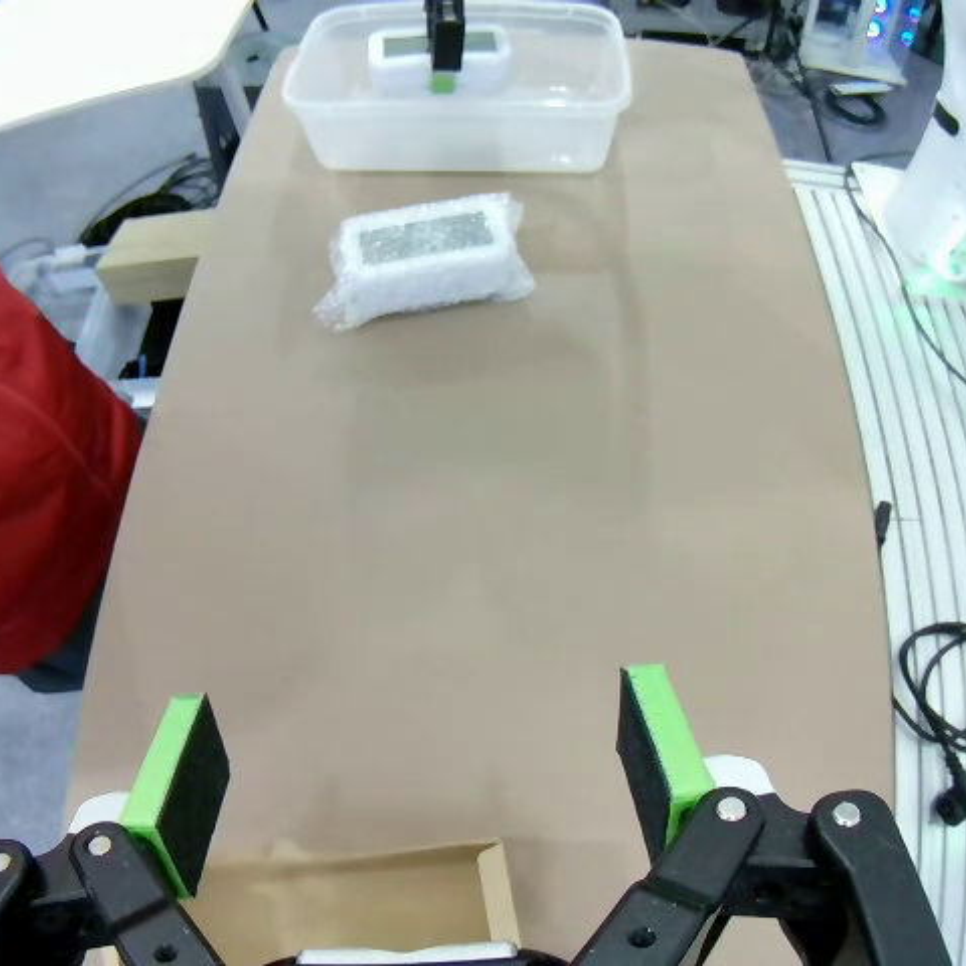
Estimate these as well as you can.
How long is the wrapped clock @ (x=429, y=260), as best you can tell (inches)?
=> 6.0 inches.
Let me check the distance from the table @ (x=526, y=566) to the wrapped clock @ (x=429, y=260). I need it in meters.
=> 0.254 meters.
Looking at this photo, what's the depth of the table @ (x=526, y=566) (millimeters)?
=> 512 millimeters.
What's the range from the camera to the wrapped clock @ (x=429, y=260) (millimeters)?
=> 568 millimeters.
